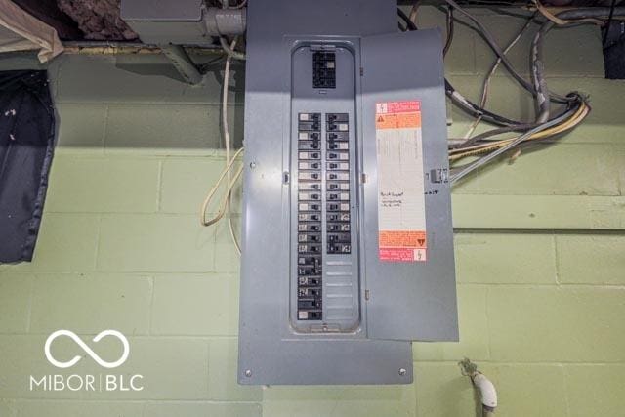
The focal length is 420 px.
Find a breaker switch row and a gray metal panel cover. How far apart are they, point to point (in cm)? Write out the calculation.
Breaker switch row: at (309, 219), depth ≈ 91.6 cm
Gray metal panel cover: at (429, 279), depth ≈ 88.3 cm
Offset across the image ≈ 28.5 cm
Depth offset = 91.6 - 88.3 = 3.3 cm
Straight-line distance = sqrt(offset across the image^2 + depth offset^2) = sqrt(28.5^2 + 3.3^2) = 28.7 cm
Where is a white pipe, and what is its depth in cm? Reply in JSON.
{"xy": [485, 391], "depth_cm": 101.6}
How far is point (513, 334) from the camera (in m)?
1.102
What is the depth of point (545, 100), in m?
1.128
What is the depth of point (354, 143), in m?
0.941
